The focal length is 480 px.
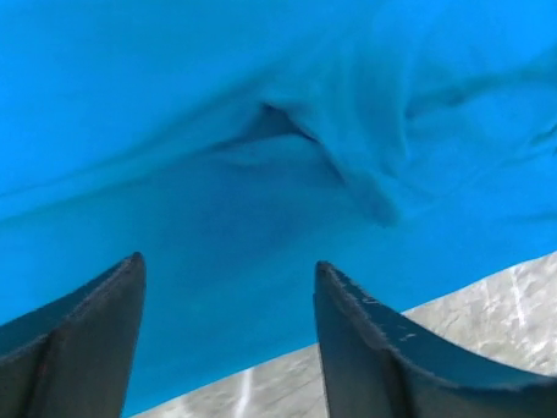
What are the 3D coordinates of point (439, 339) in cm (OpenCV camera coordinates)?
(3.0, 2.4, 9.1)

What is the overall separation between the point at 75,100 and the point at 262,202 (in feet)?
0.294

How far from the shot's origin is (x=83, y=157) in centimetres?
18.3

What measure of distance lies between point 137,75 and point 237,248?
0.086 meters

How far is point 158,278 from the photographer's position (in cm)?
20.4

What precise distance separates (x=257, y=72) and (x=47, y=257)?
4.56 inches

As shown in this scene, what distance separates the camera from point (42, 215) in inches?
7.11

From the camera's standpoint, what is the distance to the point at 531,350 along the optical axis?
0.317 metres

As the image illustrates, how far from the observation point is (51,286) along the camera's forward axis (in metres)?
0.186

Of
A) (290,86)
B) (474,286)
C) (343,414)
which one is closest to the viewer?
(343,414)

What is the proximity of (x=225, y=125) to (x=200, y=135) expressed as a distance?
12 millimetres

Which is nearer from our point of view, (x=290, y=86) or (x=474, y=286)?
(x=290, y=86)

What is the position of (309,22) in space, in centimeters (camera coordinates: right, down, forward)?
(1.4, -8.2, 21.2)

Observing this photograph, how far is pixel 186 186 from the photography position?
0.665 ft

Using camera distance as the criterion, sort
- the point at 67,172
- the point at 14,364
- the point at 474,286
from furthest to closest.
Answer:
the point at 474,286
the point at 67,172
the point at 14,364

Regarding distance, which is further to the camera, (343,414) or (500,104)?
(500,104)

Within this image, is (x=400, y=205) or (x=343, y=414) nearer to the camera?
(x=343, y=414)

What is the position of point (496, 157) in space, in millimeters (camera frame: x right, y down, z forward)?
(120, -29, 270)

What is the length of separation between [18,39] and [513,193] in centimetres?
26.1

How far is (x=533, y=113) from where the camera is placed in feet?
0.907

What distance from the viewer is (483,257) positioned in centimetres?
27.9

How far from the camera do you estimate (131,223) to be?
196mm

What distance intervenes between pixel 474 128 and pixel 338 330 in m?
0.189
